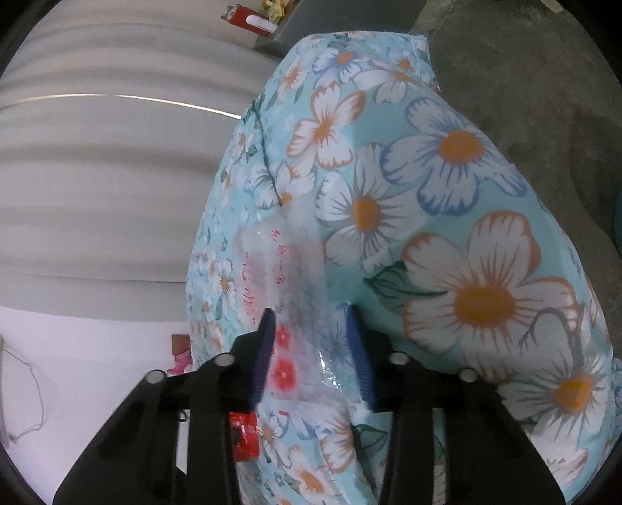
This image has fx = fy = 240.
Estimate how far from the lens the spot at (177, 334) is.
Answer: I'd say 50.6 in.
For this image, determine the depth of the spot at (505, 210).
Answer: The spot at (505, 210) sits about 2.4 in away.
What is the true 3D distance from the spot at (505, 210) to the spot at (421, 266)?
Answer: About 1.6 in.
